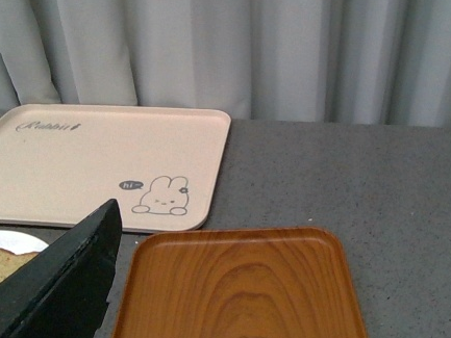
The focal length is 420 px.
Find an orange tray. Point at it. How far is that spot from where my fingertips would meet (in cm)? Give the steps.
Where the fingertips would meet: at (282, 209), depth ~ 10.0 cm
Orange tray: at (252, 293), depth ~ 40.1 cm
Forward = object depth - fingertip depth = 40.1 - 10.0 = 30.1 cm
Right of the fingertips ~ -0.5 cm
Down from the fingertips ~ 15.0 cm
Total distance = sqrt(forward**2 + right**2 + down**2) = sqrt(30.1**2 + (-0.5)**2 + 15.0**2) = 33.6 cm
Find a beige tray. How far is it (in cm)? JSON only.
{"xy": [53, 160], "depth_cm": 59.3}
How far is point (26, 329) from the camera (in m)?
0.07
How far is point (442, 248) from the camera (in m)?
0.45
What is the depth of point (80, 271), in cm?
7.9
